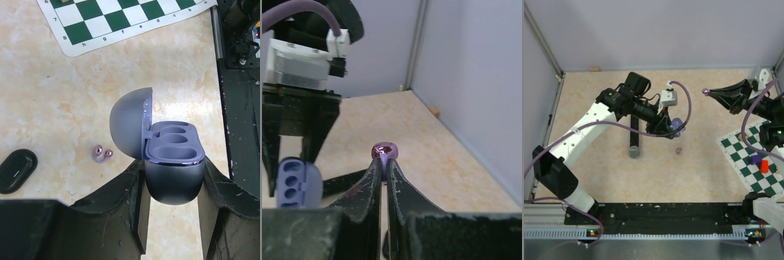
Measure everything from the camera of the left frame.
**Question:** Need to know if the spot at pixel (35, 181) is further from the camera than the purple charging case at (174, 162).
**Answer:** yes

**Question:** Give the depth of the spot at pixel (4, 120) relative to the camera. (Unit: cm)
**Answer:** 39.1

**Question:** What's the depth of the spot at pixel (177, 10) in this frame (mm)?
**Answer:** 457

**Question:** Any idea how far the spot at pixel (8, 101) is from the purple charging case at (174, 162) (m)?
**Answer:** 0.371

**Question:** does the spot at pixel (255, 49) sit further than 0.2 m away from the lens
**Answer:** yes

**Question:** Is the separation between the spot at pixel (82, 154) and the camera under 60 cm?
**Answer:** yes

